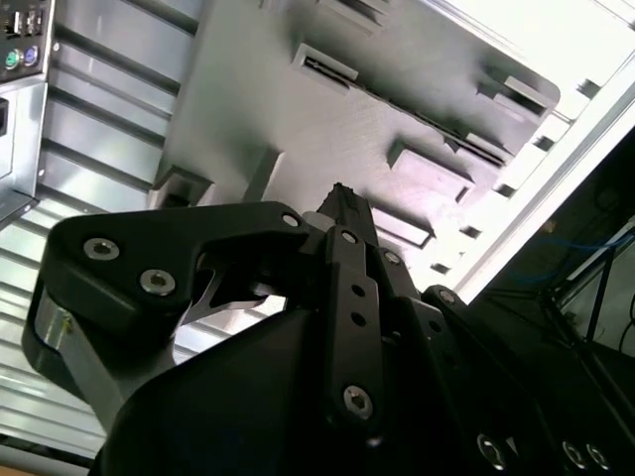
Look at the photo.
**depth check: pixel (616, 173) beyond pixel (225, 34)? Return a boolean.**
True

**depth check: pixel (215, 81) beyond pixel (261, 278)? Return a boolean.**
True

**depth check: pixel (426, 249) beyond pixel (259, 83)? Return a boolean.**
True

